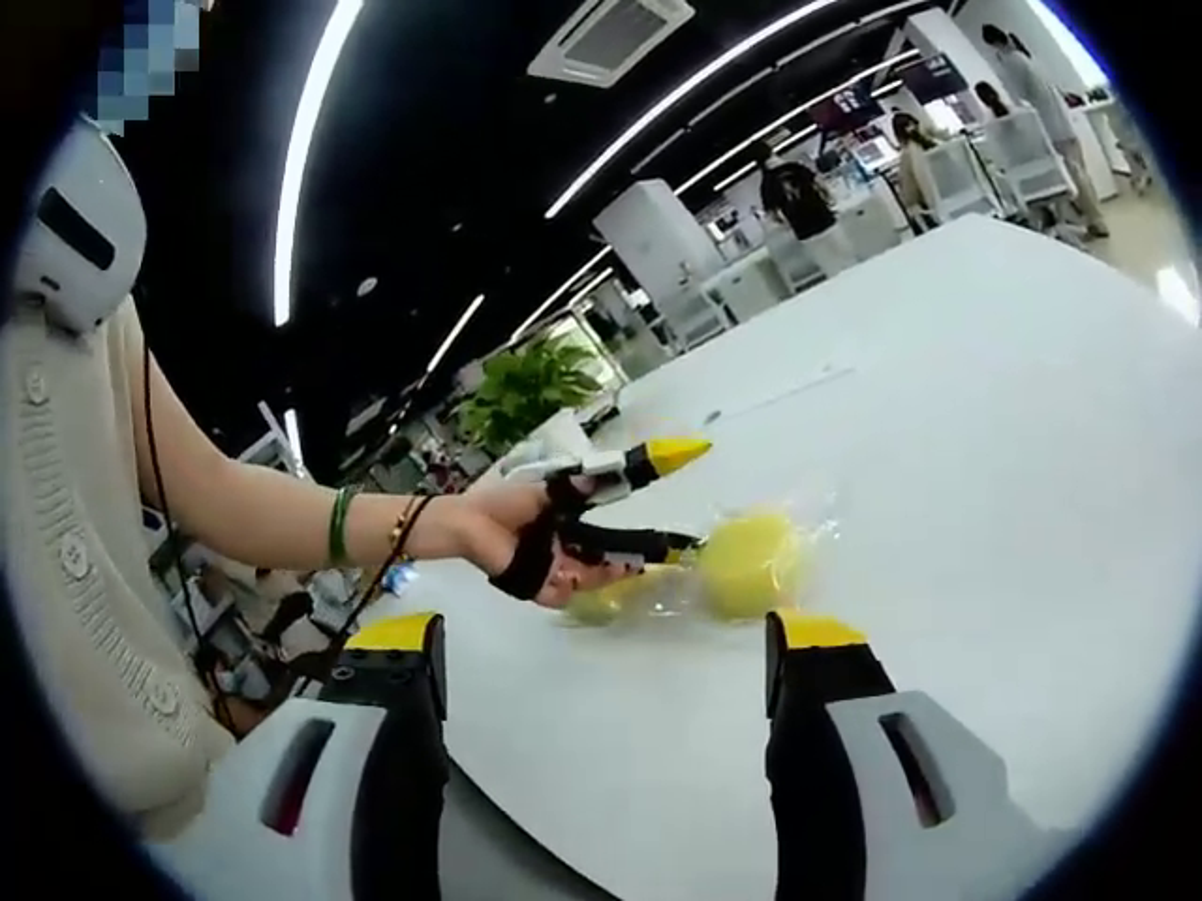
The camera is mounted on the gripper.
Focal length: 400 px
What's the depth of the rounded yellow silicone block near (x=754, y=564) in this frame?
About 248 mm.
Guess how far the potted plant near (x=539, y=380) is from the lens.
Around 917 mm.
I need the length of the potted plant near (x=539, y=380).
I'd say 374 mm.
